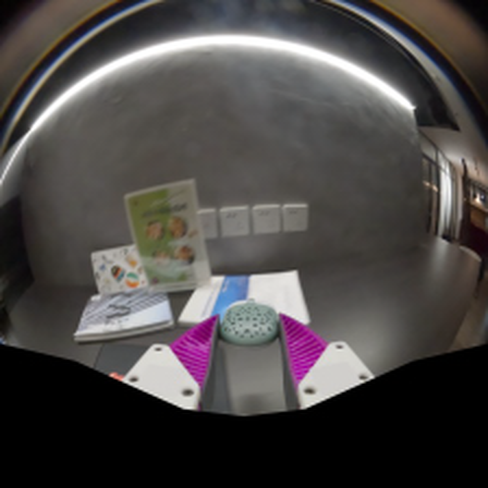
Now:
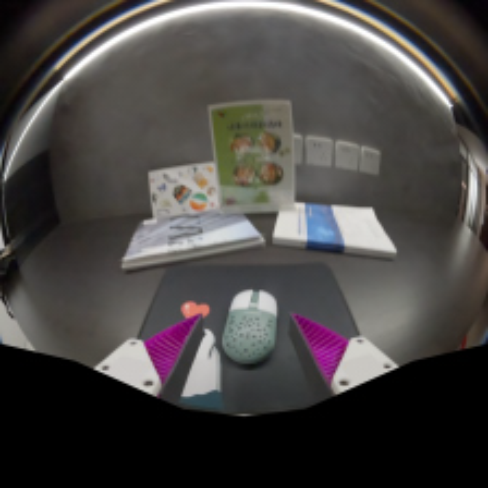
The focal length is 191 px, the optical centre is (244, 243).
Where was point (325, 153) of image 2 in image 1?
[241, 222]
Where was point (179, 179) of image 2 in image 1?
[114, 260]
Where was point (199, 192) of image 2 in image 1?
[131, 272]
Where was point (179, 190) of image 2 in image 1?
[115, 270]
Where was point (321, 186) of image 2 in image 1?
[242, 254]
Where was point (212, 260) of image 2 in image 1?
[132, 340]
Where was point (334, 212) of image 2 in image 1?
[250, 283]
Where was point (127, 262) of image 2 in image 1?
[77, 336]
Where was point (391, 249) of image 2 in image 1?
[300, 321]
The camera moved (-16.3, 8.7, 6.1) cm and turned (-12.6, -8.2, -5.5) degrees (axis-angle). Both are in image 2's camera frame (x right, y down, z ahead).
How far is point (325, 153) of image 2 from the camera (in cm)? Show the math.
Match in image 1: (241, 222)
Lens distortion: too large to triangulate
Estimated depth ≈ 50.7 cm
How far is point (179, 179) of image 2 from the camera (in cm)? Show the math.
Match in image 1: (114, 260)
Lens distortion: too large to triangulate
Estimated depth ≈ 52.5 cm
